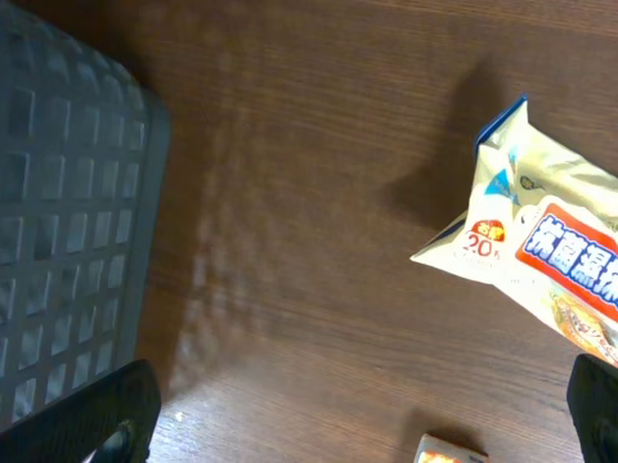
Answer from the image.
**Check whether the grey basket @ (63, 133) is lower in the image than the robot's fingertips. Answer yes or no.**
no

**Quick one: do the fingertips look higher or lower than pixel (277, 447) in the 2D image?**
higher

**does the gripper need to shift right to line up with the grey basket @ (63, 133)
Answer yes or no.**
no

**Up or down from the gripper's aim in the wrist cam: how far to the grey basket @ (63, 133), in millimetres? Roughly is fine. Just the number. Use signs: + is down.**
-17

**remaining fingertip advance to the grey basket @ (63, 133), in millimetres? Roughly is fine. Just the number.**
177

